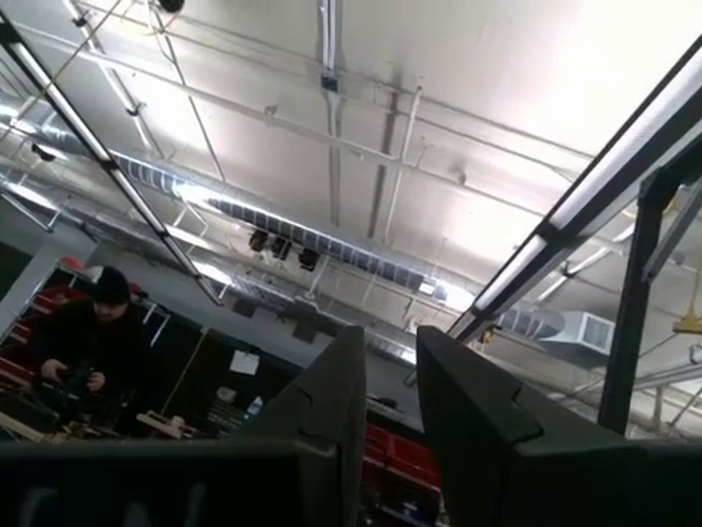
Work out how far the point at [367, 196] is from the camera's viewpoint. Give it in m. Format: JSON
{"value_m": 3.03}
From where the camera stands, is the point at [206, 264] or the point at [322, 81] closer? Format: JSON
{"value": "point at [322, 81]"}
How far are the point at [322, 81] and the point at [423, 188] from each other, in m? Format: JSON
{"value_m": 0.84}
the point at [470, 157] further from lens than the point at [423, 188]
Format: JSON
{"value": false}
I want the one farther from the camera, the point at [661, 49] or the point at [230, 107]. Format: JSON
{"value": "point at [230, 107]"}
Give me the direct distance from the point at [230, 107] to the point at [470, 157]. Give it in m. Format: JSON
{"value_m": 1.35}
